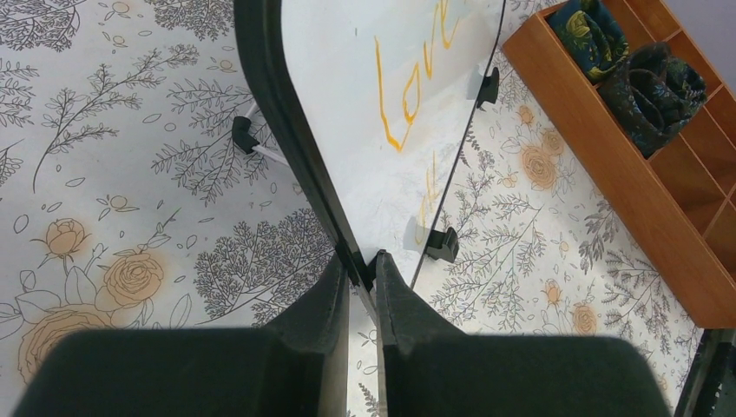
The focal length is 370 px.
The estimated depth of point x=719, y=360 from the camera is 36.4 cm.
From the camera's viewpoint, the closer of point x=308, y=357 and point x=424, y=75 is point x=308, y=357.
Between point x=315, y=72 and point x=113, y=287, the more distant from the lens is point x=113, y=287.
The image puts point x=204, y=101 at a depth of 24.3 cm.
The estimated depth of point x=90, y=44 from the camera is 22.6 cm.
